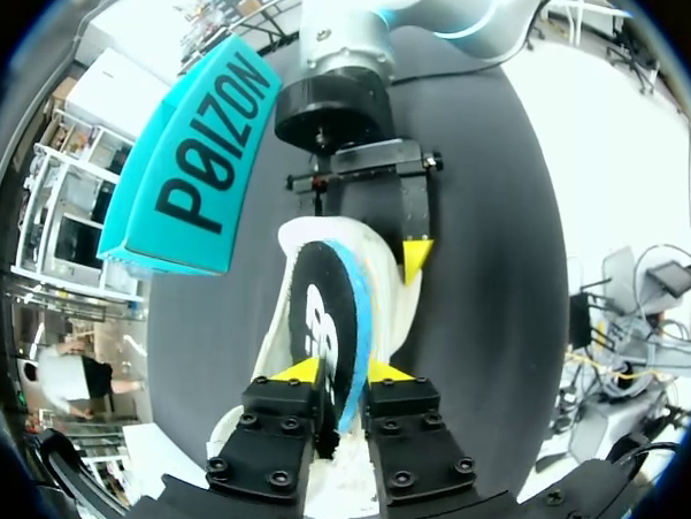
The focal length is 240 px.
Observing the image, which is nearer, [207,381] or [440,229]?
[440,229]

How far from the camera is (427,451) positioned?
5.2 cm

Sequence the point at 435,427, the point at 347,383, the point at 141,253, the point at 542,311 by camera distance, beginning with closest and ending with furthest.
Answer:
the point at 435,427 < the point at 347,383 < the point at 542,311 < the point at 141,253

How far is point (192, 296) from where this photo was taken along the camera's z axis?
33.8 centimetres

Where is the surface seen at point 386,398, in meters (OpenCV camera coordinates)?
(0.015, 0.048, 0.074)

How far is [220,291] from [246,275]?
58mm

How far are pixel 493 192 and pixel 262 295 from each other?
274 millimetres

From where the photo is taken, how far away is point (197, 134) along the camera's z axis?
0.24 meters

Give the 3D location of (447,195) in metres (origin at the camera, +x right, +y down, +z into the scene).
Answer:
(0.098, -0.062, 0.213)

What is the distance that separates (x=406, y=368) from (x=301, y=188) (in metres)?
0.19

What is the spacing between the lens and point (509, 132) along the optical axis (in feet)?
0.64

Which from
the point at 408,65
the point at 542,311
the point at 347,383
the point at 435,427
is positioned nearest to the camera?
the point at 435,427

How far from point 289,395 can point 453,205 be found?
20.6 cm

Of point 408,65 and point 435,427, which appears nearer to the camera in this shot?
point 435,427

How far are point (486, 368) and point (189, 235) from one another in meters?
0.34

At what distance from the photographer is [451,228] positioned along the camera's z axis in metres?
0.20

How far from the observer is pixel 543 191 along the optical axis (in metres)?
0.17

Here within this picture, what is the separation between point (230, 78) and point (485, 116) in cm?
36.5

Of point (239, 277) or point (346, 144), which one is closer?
point (346, 144)

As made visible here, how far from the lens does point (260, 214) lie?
1.007 feet

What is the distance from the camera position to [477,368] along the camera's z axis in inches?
6.66

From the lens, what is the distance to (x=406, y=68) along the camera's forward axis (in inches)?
10.59

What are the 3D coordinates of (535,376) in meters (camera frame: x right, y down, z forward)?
(0.166, 0.101, 0.144)
